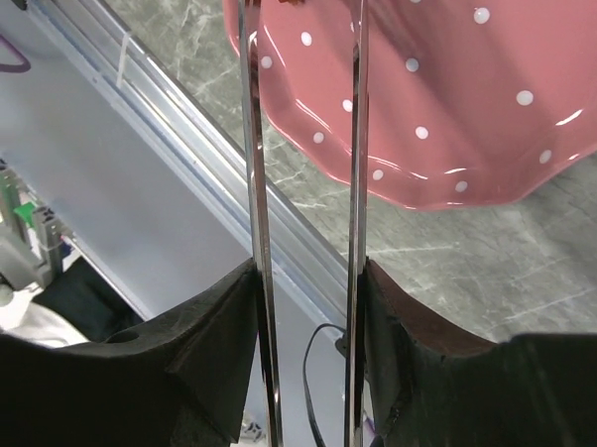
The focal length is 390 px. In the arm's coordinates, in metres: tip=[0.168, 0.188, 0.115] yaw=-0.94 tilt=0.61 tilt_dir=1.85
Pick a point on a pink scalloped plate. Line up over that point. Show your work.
Pink scalloped plate: at (503, 80)
Going straight down, the gripper lands at: (411, 161)
Error right in the image ≈ 0.034 m
Error up in the image ≈ 0.050 m
Image right, in the arm's axes = (cos(yaw), sin(yaw)) = (cos(-0.94), sin(-0.94)) = (0.590, -0.808)
Image up, in the arm's axes = (-sin(yaw), cos(yaw)) = (0.808, 0.590)
Move = error right × image right + error up × image up = 0.034 × (0.590, -0.808) + 0.050 × (0.808, 0.590) = (0.060, 0.002) m
New position = tip + move = (0.168, 0.188) + (0.060, 0.002) = (0.228, 0.190) m
Distance to move = √(0.060² + 0.002²) = 0.060 m
Lined up before the move (within 0.02 m)? 0.060 ≥ 0.02, so no
